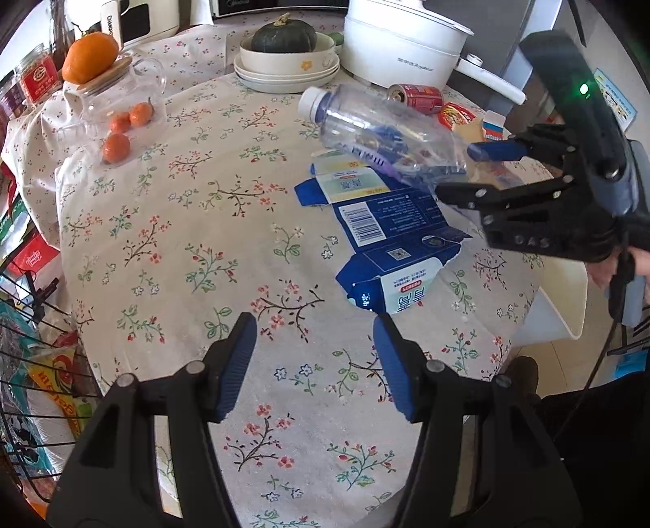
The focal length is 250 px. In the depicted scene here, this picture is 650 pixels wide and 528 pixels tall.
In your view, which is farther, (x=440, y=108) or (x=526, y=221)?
(x=440, y=108)

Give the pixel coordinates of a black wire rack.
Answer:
(24, 333)

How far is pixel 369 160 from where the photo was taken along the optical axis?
0.615ft

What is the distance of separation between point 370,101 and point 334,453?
27.2cm

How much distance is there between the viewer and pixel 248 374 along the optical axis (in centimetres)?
16.3

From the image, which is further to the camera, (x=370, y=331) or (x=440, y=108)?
(x=440, y=108)

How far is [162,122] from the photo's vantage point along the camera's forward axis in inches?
11.21

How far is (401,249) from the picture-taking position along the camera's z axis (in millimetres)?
207

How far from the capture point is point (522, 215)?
9.9 centimetres

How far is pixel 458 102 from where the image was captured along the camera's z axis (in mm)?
400

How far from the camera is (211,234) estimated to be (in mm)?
211

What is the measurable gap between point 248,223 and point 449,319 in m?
0.201

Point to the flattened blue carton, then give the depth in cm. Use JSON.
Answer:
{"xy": [390, 219], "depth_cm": 23.4}

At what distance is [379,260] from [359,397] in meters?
0.109

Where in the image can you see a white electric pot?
(400,45)

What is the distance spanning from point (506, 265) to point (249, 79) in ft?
1.402

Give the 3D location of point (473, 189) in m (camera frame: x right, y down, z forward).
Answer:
(0.106, -0.044, 0.138)

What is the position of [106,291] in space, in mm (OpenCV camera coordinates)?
(-196, 33, 173)

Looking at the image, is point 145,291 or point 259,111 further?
point 259,111

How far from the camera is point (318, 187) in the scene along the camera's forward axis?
24.4 cm

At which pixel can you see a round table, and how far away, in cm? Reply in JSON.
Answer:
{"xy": [171, 228], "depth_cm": 20.9}
